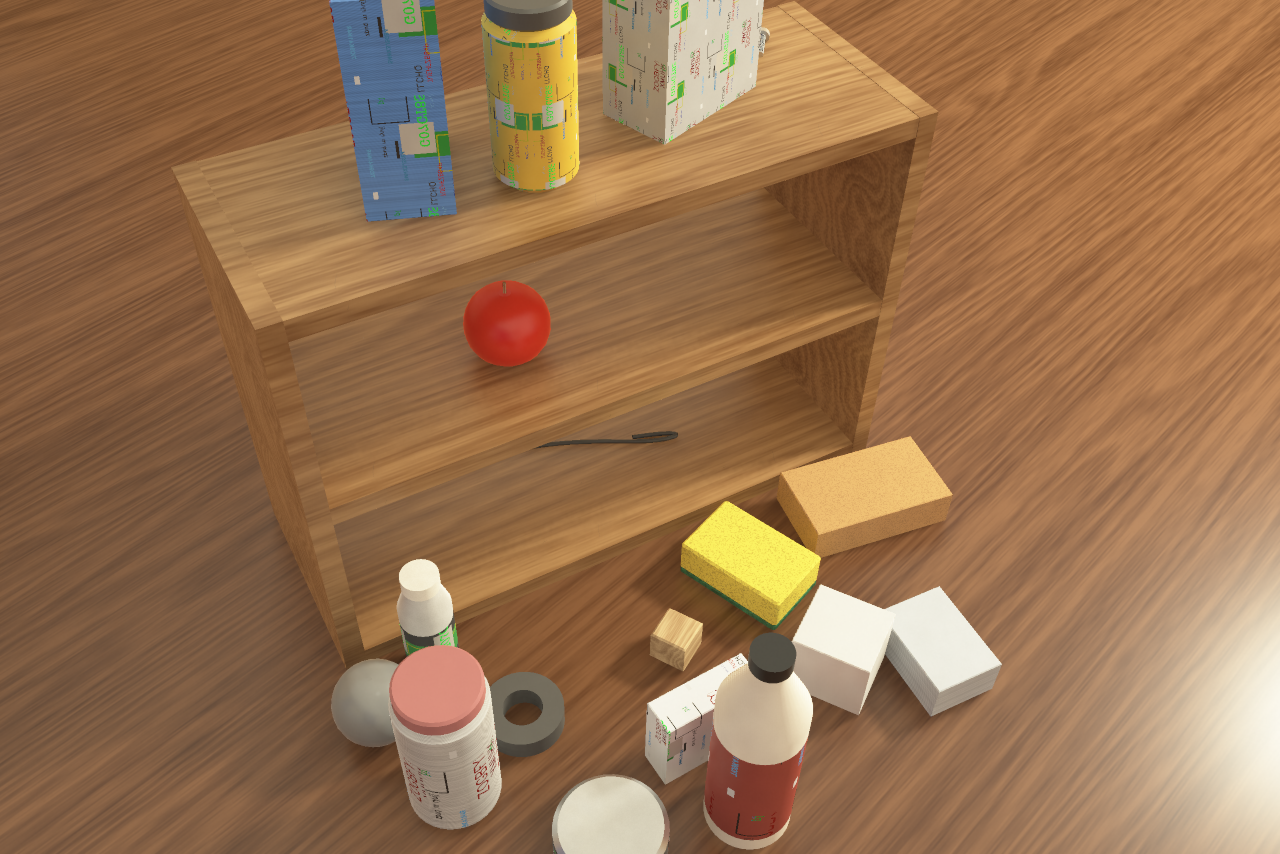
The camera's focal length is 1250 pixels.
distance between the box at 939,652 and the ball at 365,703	0.451 m
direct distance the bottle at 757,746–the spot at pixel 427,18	0.501 m
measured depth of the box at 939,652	1.006 m
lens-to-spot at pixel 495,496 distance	1.138 m
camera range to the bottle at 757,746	0.822 m
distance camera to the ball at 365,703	0.936 m
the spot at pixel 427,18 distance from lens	0.739 m
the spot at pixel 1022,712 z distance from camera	1.012 m
